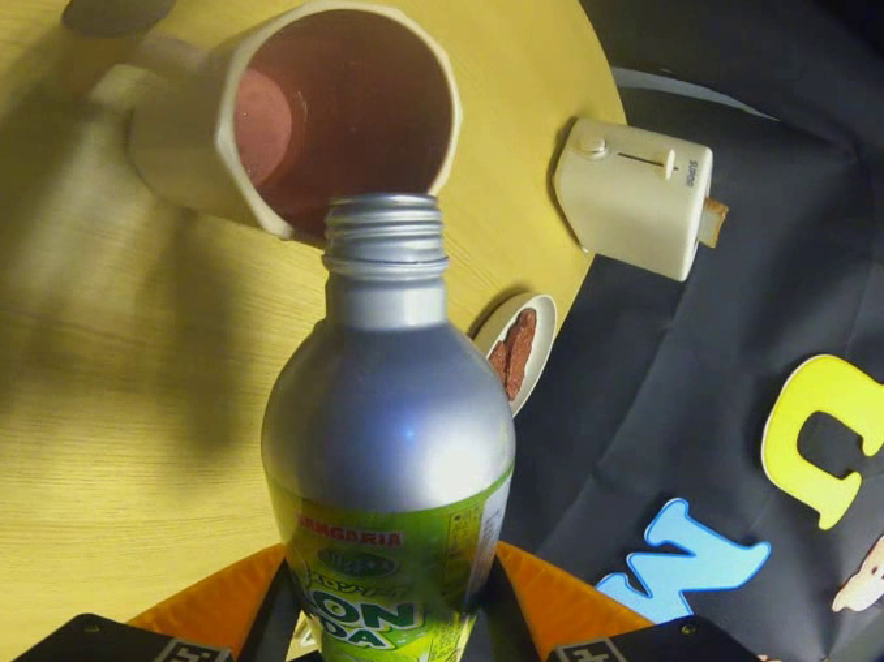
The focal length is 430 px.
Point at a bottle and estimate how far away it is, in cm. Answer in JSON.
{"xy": [389, 422], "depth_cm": 8.2}
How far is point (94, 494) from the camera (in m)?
0.20
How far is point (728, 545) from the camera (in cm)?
53.7
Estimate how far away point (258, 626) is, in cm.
8.9
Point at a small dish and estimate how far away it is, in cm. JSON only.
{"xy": [545, 312], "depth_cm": 52.8}
